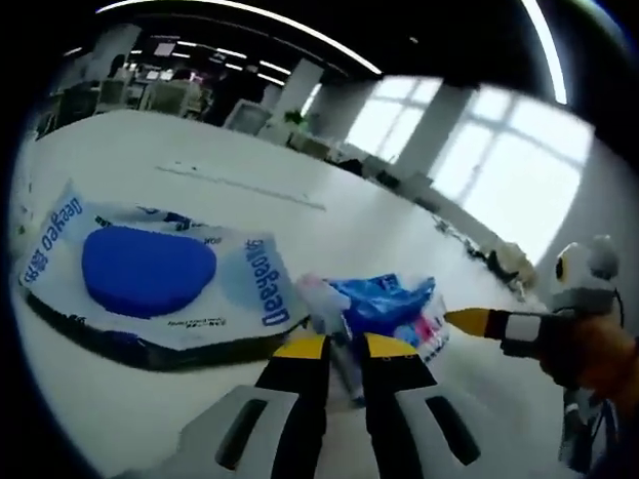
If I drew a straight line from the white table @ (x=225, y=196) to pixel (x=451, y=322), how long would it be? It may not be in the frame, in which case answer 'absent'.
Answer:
about 29.8 centimeters
